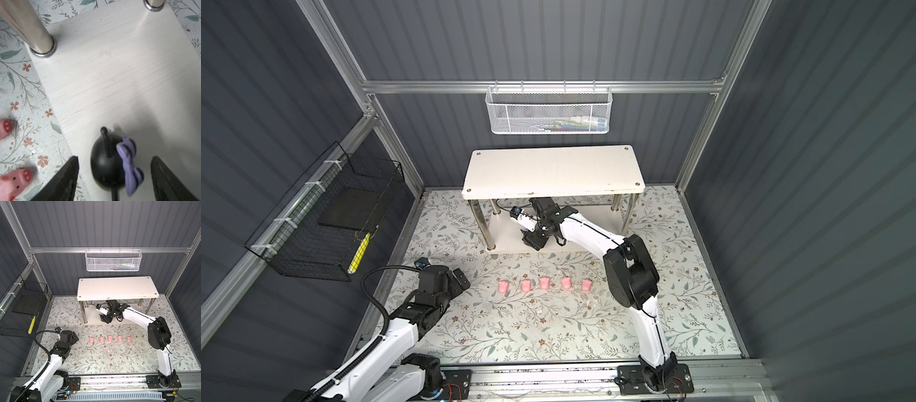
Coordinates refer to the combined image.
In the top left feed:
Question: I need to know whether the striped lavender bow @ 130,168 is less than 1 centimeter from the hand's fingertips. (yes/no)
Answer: no

